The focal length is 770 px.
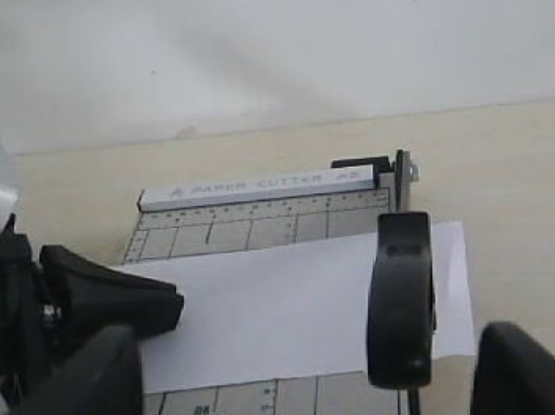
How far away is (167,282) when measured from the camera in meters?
0.431

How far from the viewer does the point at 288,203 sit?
0.514 meters

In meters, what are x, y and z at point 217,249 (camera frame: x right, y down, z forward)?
(-0.037, 0.026, 0.490)

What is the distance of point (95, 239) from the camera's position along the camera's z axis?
1.927 ft

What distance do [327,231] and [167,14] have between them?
249 mm

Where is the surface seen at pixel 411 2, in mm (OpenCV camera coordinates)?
(103, -158, 586)

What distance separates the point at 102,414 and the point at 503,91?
575 mm

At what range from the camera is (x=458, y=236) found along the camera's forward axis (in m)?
0.504

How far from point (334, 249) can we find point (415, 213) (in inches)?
7.00

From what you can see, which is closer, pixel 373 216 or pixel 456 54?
pixel 373 216

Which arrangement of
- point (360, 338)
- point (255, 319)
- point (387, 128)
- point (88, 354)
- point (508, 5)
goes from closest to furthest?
point (88, 354) < point (360, 338) < point (255, 319) < point (508, 5) < point (387, 128)

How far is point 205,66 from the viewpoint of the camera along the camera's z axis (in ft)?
2.114

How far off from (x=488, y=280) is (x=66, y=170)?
0.384 m

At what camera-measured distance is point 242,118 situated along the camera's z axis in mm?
672

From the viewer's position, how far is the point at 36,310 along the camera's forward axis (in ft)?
1.166

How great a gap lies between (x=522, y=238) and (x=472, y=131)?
0.452 ft

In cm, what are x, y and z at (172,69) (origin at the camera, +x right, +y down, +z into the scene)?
(-8.8, -11.6, 64.9)

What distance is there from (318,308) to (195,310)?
0.072 metres

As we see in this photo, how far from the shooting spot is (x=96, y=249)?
1.895 feet

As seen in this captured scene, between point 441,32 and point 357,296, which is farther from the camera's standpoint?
point 441,32

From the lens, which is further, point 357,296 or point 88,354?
point 357,296

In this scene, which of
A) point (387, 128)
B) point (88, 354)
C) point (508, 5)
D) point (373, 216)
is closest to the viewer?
point (88, 354)

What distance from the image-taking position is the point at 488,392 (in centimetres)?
11.2
